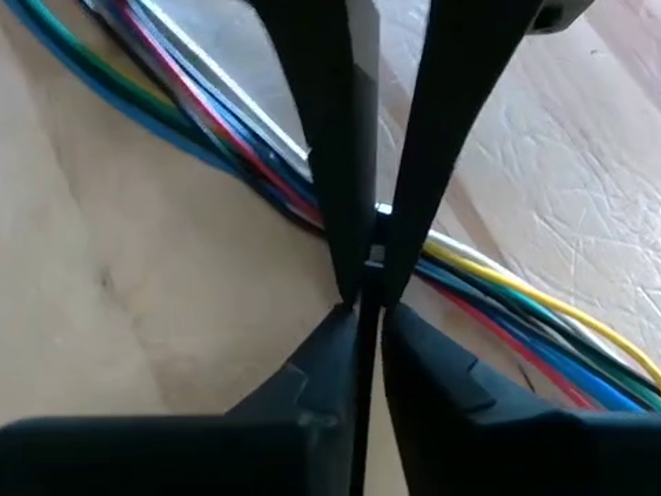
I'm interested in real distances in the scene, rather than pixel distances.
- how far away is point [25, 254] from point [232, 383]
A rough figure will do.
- ~61 mm
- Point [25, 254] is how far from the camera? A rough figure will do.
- ~110 mm
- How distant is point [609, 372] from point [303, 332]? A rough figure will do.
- ~81 mm
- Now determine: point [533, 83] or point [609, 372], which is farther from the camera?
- point [533, 83]
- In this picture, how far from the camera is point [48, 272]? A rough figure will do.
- ~109 mm
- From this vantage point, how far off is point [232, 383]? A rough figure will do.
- ~107 mm
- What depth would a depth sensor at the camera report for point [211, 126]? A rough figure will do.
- ~125 mm
